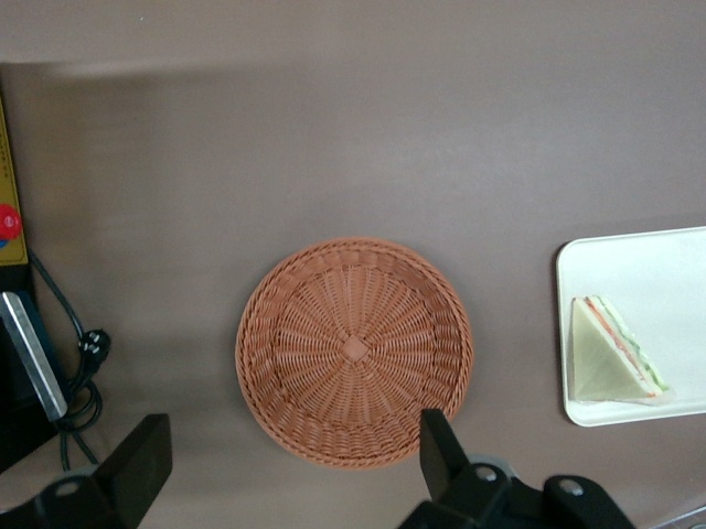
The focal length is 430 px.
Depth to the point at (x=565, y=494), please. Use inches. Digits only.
4
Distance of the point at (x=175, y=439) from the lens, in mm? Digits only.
581
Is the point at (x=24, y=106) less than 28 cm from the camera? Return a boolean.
False
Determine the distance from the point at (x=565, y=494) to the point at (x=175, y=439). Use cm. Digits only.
60
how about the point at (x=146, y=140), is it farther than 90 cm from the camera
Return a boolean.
False
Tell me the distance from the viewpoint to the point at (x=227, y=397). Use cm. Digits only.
58
